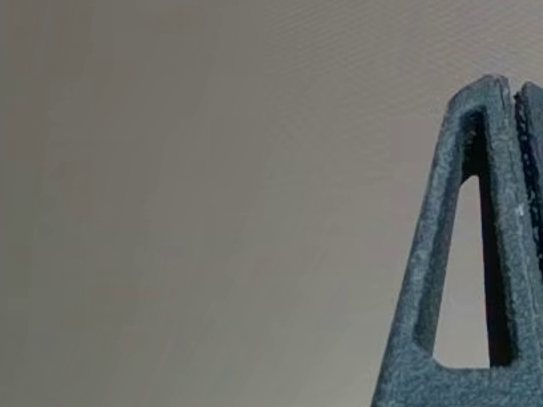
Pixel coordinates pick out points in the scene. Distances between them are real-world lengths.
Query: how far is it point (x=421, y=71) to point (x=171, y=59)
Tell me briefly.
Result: Just about 14 cm.
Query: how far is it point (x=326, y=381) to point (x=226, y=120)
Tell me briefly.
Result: Just about 27 cm.
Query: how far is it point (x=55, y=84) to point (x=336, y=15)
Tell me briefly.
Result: Just about 17 cm.
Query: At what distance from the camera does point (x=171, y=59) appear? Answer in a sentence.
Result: That's 51 cm.
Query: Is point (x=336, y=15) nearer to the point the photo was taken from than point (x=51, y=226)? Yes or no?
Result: yes
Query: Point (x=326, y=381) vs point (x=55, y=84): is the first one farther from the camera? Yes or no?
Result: yes
